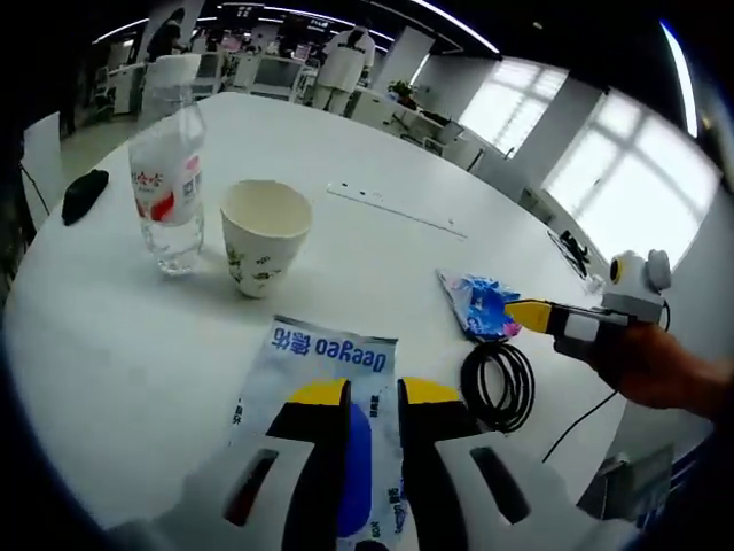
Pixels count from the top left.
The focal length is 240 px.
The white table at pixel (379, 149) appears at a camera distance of 605 mm.
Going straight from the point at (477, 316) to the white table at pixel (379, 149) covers 522 mm.
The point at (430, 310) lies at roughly 276 mm from the camera.
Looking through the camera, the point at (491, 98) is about 2825 mm away.
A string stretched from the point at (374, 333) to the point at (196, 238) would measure 181 mm.
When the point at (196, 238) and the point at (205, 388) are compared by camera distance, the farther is the point at (196, 238).
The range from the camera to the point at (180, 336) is 137 mm.
